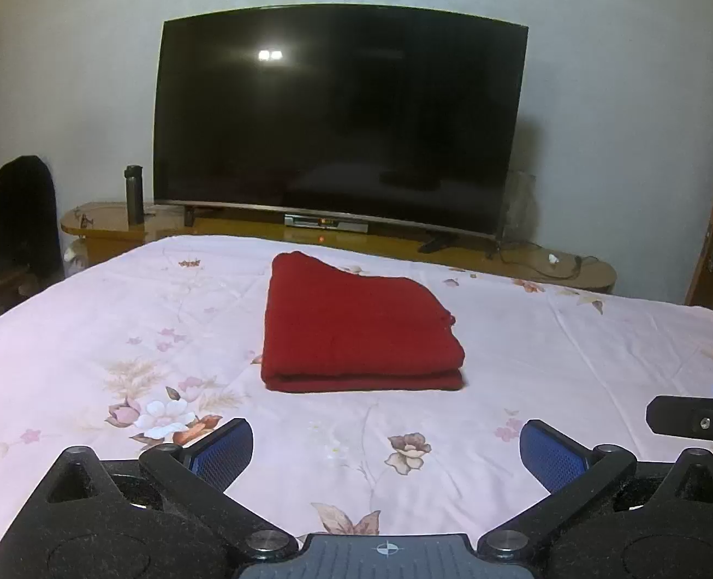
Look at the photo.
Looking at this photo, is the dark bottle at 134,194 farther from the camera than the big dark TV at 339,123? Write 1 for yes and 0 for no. 1
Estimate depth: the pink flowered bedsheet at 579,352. Approx. 59.3 cm.
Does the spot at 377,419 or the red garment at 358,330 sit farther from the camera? The red garment at 358,330.
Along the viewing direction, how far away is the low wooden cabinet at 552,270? Approx. 119.8 cm.
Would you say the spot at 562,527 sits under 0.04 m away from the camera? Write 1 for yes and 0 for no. 0
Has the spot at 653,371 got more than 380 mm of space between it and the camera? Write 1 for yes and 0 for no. 1
